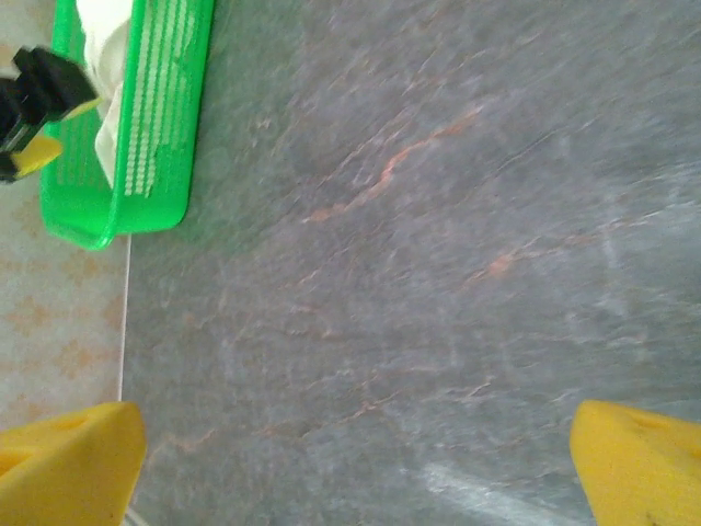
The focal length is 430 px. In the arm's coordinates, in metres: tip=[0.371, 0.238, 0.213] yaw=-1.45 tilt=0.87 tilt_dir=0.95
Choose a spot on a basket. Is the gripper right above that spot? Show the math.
Basket: at (153, 132)
Going straight down, the gripper lands at: (582, 345)
Error right in the image: about -0.384 m
Error up in the image: about 0.199 m
Image right, in the arm's axes = (cos(yaw), sin(yaw)) = (cos(-1.45), sin(-1.45)) = (0.121, -0.993)
Image up, in the arm's axes = (-sin(yaw), cos(yaw)) = (0.993, 0.121)
Move = error right * image right + error up * image up = -0.384 * (0.121, -0.993) + 0.199 * (0.993, 0.121) = (0.151, 0.405) m
New position = tip + move = (0.371, 0.238) + (0.151, 0.405) = (0.522, 0.643) m
Length of the move = sqrt(0.151^2 + 0.405^2) = 0.432 m
Lined up (within 0.02 m)? 0.432 >= 0.02, so no
